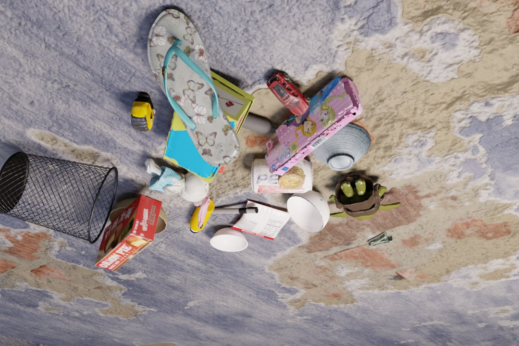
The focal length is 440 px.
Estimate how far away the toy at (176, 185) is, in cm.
104.8
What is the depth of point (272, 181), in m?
0.967
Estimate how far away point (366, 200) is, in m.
1.035
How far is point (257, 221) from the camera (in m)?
1.200
